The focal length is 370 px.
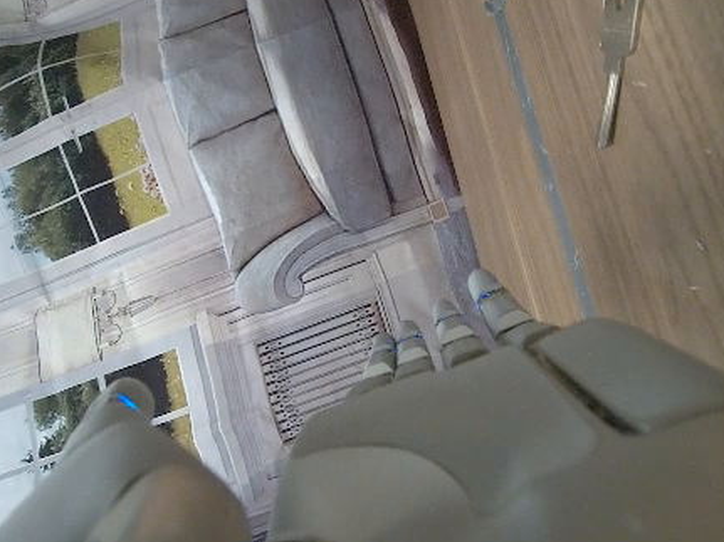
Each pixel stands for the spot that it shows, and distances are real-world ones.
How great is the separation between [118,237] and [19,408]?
0.921 ft

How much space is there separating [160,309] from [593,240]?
56.1cm

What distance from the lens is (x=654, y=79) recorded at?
0.163 metres

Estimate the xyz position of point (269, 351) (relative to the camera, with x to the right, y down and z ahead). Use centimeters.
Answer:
(-13.4, 10.6, 53.1)

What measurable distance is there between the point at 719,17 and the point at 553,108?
11.8 centimetres

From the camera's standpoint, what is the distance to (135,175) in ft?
1.866

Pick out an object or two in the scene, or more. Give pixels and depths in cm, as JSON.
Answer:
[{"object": "small metal key", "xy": [615, 54], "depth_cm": 18.2}]

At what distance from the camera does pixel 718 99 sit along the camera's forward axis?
138 mm

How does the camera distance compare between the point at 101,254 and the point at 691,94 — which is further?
the point at 101,254

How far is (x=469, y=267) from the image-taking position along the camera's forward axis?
1.752 feet

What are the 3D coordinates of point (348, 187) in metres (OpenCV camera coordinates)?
(-0.021, -0.114, 0.553)

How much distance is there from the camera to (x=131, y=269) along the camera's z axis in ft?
1.891

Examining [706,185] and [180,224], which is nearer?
[706,185]

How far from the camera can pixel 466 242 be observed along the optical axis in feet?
1.756

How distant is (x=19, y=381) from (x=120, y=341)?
17.3cm

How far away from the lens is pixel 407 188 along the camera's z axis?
55.0cm

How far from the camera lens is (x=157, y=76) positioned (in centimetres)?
56.4

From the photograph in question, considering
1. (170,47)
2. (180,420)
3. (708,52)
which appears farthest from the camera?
(170,47)
